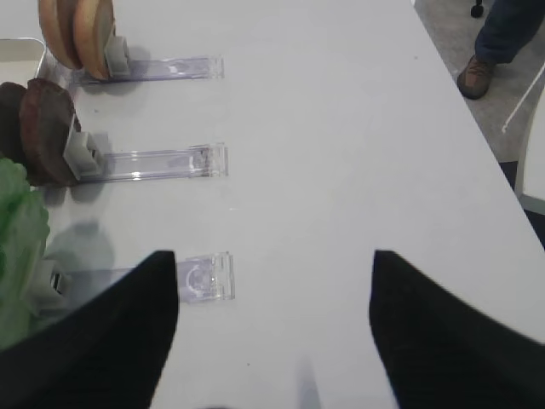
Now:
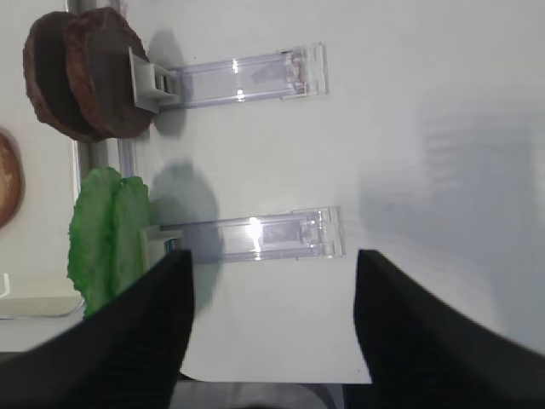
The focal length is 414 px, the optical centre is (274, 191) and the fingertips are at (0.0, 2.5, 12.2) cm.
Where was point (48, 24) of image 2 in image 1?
[6, 89]
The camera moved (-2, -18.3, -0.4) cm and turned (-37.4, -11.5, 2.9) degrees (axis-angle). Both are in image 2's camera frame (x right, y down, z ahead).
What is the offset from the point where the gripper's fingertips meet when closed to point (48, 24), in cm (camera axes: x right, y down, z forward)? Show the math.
In image 1: (6, 89)
Lens distortion: small
With the camera's turn undone = (6, 89) rotated by (37.4, 11.5, -2.9) degrees = (6, -253)
Shift in y = -253 − 24 = -277 px
Pixels from centre = -253 − 191 = -444 px
Depth = (focal length × move down − pixels from centre × move ahead) ÷ shift = (414 × (-18.3) − (-444) × (-0.4)) ÷ (-277) = (-7576.2 − 177.6) ÷ (-277) = -7753.8 ÷ (-277) = 28.0 cm
Right of the camera = (x − centre x) × depth ÷ focal length = (48 − 274) × 28.0 ÷ 414 = -15.3 cm
Down from the camera = (y − centre y) × depth ÷ focal length = (24 − 191) × 28.0 ÷ 414 = -11.3 cm
From the fingertips = (right, down, depth) − fingertips = (-15.3, -11.3, 28.0) − (0.0, 2.5, 12.2) = (-15.3, -13.8, 15.8) cm
If I closed now, would that point be between the fingertips? no
